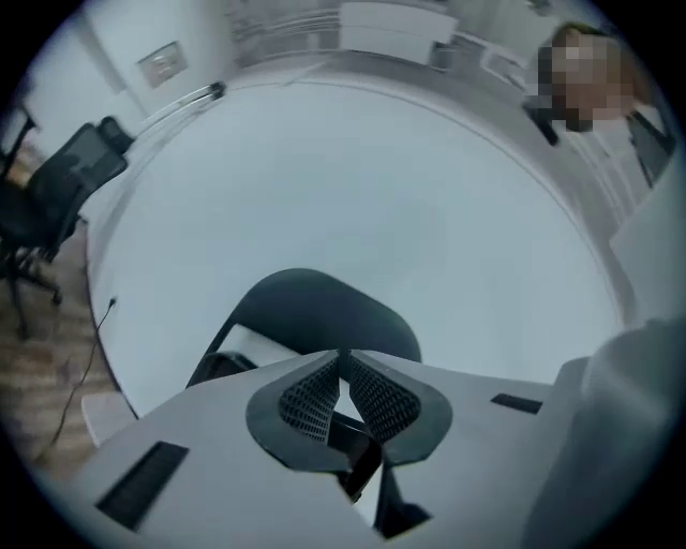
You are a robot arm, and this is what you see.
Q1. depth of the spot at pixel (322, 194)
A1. Approx. 18.4 inches

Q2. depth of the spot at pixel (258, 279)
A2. Approx. 15.7 inches

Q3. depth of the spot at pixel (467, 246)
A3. Approx. 17.0 inches

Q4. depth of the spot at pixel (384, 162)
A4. Approx. 20.1 inches

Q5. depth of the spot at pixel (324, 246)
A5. Approx. 16.7 inches

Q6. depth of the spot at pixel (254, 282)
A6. Approx. 15.6 inches

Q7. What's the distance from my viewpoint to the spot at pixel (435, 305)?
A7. Approx. 15.2 inches

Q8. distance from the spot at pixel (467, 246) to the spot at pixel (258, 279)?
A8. Approx. 24.6 inches

